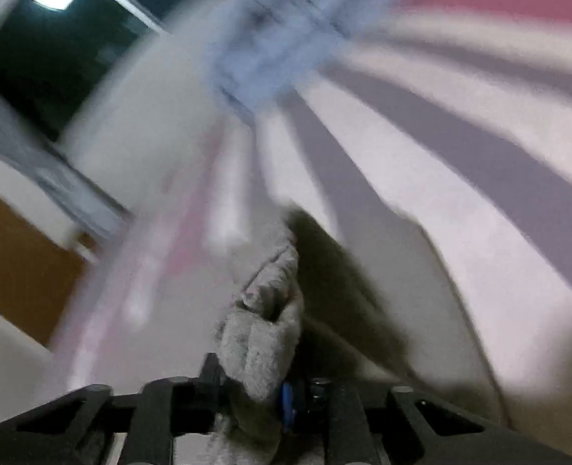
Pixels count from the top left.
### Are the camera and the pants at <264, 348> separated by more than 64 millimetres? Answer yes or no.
Yes.

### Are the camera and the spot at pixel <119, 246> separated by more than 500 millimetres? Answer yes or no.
Yes.

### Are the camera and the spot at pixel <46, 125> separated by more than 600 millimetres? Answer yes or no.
Yes.

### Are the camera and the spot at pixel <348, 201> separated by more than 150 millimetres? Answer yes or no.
Yes.

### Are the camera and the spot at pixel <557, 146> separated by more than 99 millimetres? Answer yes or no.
Yes.

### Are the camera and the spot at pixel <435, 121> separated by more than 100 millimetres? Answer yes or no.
Yes.

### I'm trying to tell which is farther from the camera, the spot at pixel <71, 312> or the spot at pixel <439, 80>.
The spot at pixel <71, 312>.

